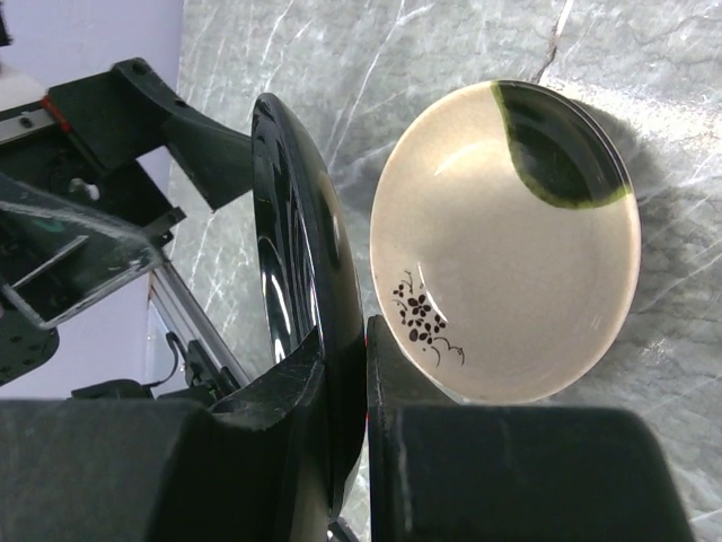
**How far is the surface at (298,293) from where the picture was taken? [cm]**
20.2

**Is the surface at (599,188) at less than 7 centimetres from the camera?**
no

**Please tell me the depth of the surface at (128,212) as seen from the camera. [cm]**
26.5

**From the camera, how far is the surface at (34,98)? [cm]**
23.1

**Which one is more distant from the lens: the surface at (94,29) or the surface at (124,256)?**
surface at (94,29)

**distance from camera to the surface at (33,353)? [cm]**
30.9

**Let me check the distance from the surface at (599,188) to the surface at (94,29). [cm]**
59.9

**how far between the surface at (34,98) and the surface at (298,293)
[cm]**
17.9

